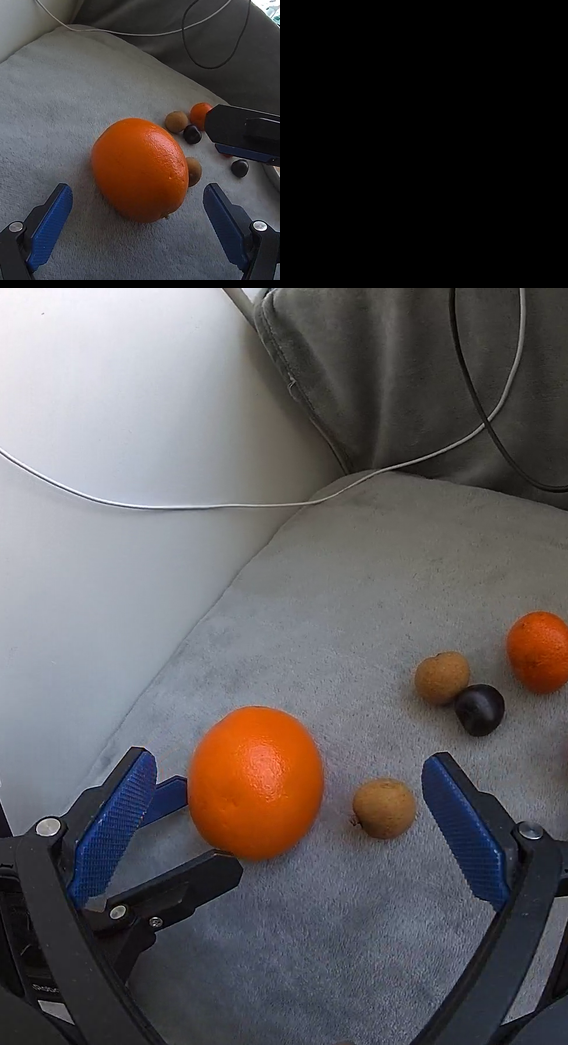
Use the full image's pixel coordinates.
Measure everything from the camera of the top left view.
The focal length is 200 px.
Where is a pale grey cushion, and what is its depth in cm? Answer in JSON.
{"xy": [12, 127], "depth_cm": 13.5}
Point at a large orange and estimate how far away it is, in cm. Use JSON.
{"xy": [139, 170], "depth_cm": 11.0}
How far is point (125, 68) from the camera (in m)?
0.27
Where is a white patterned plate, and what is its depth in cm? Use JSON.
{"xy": [277, 183], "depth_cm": 24.1}
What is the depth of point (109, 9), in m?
0.30
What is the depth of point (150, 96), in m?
0.25
